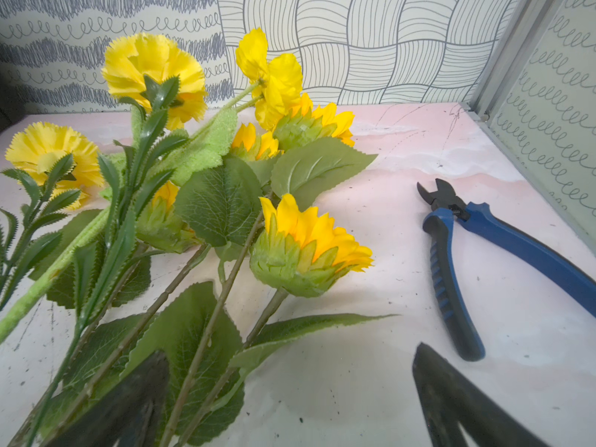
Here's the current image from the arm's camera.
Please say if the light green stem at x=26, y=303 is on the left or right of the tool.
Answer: Left
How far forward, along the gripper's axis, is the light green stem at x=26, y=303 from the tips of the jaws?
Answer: 3.5 centimeters
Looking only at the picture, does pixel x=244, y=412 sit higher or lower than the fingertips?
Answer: Lower
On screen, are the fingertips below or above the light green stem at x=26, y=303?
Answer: Below
